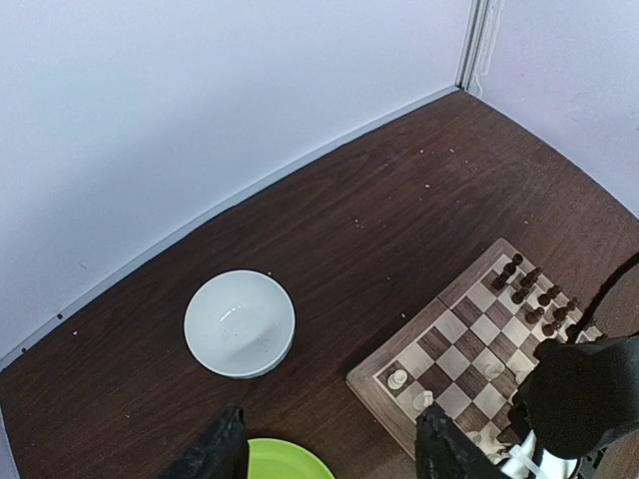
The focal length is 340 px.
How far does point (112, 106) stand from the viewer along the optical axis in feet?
0.998

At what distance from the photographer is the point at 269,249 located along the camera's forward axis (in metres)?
0.455

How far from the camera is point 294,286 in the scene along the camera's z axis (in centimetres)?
42.4

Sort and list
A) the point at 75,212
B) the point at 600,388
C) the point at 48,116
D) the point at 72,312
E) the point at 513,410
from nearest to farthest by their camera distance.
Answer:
the point at 600,388 → the point at 513,410 → the point at 48,116 → the point at 75,212 → the point at 72,312

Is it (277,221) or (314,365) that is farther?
(277,221)

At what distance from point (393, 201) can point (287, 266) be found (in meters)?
0.190

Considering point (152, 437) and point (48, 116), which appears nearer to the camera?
point (48, 116)

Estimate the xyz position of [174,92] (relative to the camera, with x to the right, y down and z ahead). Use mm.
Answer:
(-186, -189, 347)

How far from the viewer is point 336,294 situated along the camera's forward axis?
416 mm

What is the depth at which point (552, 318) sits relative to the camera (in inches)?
14.07

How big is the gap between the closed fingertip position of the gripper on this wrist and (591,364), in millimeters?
115

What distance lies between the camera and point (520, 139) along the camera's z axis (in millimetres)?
591

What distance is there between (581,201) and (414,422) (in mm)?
503

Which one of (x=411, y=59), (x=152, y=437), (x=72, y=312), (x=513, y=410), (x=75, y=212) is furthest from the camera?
(x=411, y=59)

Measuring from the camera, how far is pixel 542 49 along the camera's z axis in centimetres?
52.5

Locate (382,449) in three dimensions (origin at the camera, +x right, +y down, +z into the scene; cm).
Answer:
(5.8, 21.3, 31.2)

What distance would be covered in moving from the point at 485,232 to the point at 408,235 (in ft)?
0.397

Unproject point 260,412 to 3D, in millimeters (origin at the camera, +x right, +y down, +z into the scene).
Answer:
(-76, 181, 337)

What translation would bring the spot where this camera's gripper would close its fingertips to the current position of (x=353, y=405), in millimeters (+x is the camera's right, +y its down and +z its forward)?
(26, 118, 247)

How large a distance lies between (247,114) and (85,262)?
32.1 centimetres

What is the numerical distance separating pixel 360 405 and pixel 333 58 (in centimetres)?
48.5

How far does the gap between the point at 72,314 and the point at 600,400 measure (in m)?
0.585

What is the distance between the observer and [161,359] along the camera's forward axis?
36.9cm

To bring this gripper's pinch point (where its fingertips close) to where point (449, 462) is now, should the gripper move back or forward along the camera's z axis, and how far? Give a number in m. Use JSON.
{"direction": "back", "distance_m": 0.029}

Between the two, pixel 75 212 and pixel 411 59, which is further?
pixel 411 59

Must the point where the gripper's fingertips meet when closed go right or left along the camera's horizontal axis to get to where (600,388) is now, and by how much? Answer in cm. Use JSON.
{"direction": "right", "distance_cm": 11.4}

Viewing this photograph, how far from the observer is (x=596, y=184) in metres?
0.525
